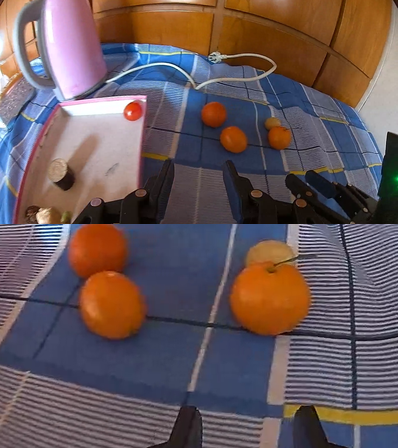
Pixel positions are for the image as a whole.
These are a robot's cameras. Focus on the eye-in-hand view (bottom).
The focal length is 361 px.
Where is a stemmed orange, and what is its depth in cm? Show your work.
Position in the image: (270, 297)
Edge pixels: (229, 299), (311, 299)
Size in the image = 311 - 229 = 82 px
Real size ≈ 4.2 cm
Distance from the camera = focal length · real size / size in the image = 361 · 4.2 / 82 = 18.5 cm
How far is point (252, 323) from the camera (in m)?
0.181
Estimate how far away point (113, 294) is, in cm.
17.8
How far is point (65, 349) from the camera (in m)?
0.185
